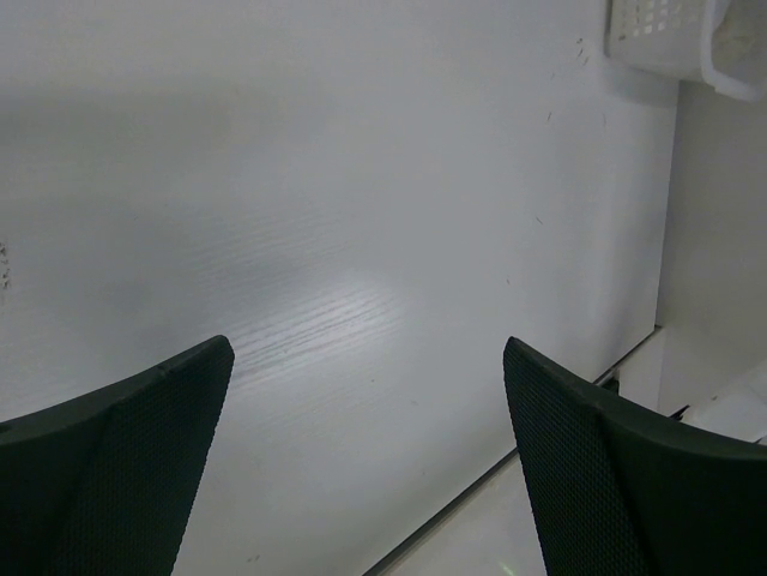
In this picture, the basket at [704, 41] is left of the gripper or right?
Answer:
That's right.
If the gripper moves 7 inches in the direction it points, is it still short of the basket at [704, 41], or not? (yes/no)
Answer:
yes
